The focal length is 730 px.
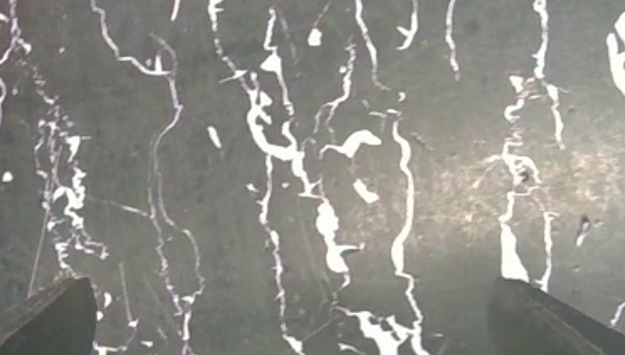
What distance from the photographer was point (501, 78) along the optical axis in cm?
29.0

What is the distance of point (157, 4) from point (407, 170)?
13.4 centimetres

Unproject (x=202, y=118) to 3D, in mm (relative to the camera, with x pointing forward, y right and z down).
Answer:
(316, -48, -25)

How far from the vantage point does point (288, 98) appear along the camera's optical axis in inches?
12.13

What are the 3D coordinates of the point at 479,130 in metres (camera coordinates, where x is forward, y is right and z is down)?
(0.290, 0.066, -0.018)

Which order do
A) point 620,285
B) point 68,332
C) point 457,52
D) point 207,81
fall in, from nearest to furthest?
point 68,332, point 620,285, point 457,52, point 207,81

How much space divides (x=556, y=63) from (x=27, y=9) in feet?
0.776

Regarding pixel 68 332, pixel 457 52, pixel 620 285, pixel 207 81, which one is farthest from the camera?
pixel 207 81

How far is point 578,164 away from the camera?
0.921ft

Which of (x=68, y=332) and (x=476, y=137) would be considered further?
(x=476, y=137)

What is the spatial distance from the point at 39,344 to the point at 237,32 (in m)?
0.213

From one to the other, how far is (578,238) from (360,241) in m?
0.084

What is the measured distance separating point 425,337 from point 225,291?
0.085 m

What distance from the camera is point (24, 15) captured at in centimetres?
33.9

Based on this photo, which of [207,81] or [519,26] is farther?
[207,81]

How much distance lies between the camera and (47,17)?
1.104 feet

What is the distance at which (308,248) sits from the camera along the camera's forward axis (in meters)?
0.300

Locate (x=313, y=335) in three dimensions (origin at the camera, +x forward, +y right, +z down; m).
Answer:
(0.297, 0.000, 0.065)

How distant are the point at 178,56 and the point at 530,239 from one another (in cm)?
16.7

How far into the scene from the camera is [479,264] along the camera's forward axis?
0.285m

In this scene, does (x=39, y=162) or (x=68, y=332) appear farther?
(x=39, y=162)

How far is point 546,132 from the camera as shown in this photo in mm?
284

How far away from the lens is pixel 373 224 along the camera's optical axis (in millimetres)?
295
